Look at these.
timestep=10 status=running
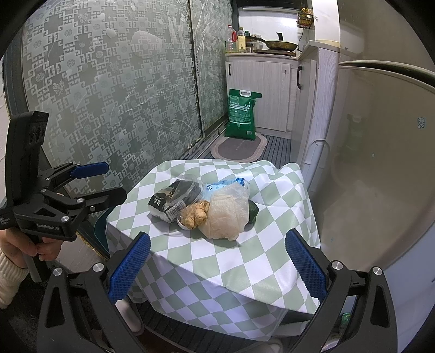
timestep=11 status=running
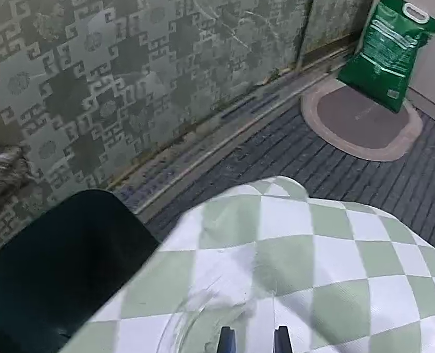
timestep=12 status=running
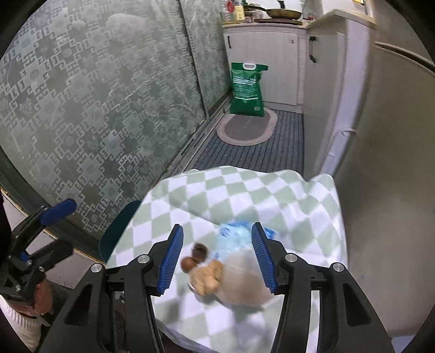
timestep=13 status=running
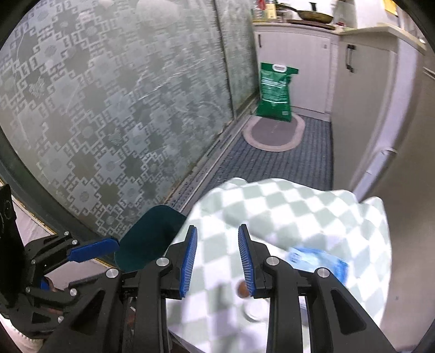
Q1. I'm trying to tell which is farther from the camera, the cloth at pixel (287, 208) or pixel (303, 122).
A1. Pixel (303, 122), I'd say.

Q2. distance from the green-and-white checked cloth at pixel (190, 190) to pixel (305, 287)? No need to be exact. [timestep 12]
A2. approx 21 centimeters

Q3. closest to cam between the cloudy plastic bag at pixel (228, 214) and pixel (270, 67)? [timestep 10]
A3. The cloudy plastic bag at pixel (228, 214) sits closer.

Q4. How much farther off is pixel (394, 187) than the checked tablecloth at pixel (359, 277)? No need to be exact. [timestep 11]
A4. About 67 centimeters further away.

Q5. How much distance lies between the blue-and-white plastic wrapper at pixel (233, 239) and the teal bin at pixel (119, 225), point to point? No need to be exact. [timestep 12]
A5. approx 44 centimeters

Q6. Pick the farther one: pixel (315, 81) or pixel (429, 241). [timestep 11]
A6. The more distant is pixel (315, 81).

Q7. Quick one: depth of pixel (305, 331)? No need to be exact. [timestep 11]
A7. The camera is 13 centimeters from pixel (305, 331).

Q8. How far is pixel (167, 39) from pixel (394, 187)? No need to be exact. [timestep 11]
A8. 70 centimeters or so.

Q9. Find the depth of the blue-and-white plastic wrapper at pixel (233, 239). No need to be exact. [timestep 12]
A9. The blue-and-white plastic wrapper at pixel (233, 239) sits about 18 centimeters away.

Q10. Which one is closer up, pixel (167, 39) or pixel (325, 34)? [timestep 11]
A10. Pixel (167, 39) is nearer the lens.

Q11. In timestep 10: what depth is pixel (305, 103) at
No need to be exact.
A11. Depth: 48 centimeters.

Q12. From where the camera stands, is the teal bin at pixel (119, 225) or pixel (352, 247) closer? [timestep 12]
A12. Pixel (352, 247) is in front.

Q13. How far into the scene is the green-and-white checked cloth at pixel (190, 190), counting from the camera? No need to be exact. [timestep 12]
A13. 25 centimeters, roughly.

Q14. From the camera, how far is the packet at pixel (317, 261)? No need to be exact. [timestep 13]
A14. The camera is 14 centimeters from the packet at pixel (317, 261).

